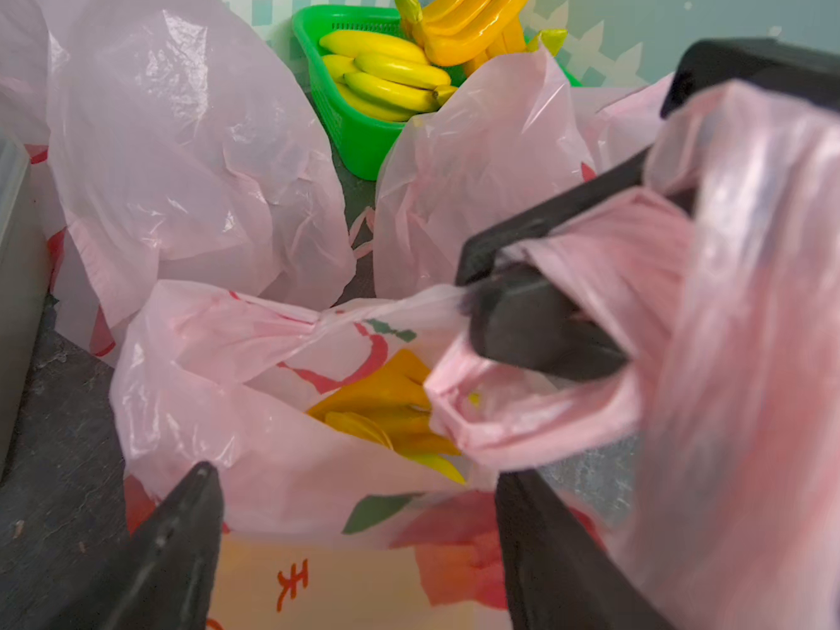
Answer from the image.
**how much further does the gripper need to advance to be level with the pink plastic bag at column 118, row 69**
About 17.8 centimetres along the axis.

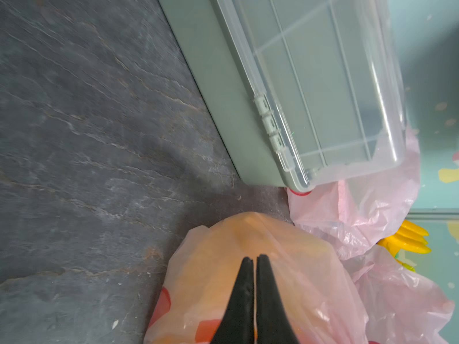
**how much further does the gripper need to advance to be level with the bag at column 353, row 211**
About 16.9 centimetres along the axis.

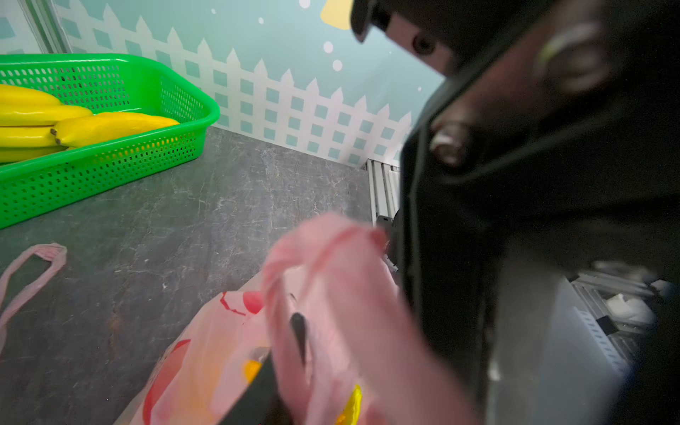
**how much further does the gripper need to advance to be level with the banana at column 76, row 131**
About 26.0 centimetres along the axis.

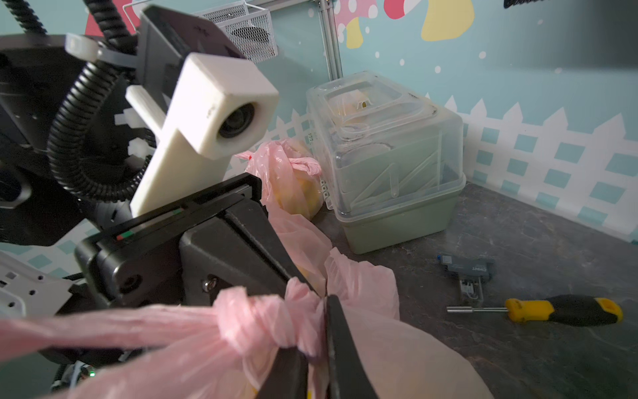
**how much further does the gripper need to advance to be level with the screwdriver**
About 12.6 centimetres along the axis.

